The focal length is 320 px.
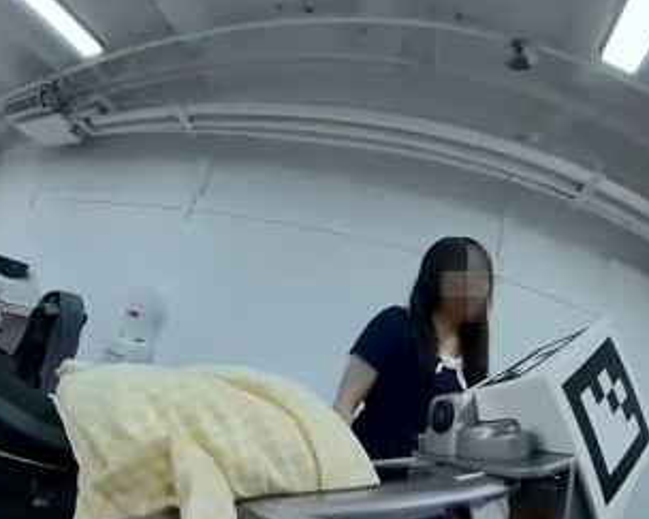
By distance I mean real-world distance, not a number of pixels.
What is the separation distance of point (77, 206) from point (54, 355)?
2.135 meters

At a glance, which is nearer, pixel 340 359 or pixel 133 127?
pixel 340 359

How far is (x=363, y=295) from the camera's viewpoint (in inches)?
90.74

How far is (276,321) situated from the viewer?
7.477ft

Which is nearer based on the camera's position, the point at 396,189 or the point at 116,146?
the point at 396,189

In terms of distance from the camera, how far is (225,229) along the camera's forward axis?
2.583 metres

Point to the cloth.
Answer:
(193, 447)

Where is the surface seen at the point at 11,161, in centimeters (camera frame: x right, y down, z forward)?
(-434.3, -184.6, 343.0)

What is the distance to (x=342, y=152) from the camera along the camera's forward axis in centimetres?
274.0

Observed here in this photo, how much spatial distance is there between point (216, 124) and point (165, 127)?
0.512 m

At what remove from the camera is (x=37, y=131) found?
9.331 feet

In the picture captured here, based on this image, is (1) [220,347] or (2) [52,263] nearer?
(1) [220,347]

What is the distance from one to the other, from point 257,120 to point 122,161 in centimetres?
170.4

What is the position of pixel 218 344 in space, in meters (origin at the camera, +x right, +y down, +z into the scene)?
(-0.765, 0.619, 2.243)

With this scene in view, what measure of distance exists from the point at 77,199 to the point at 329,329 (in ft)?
9.911

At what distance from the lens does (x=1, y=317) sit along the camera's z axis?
100.98 inches

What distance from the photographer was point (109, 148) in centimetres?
311.3

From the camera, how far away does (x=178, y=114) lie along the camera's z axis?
2.373 meters
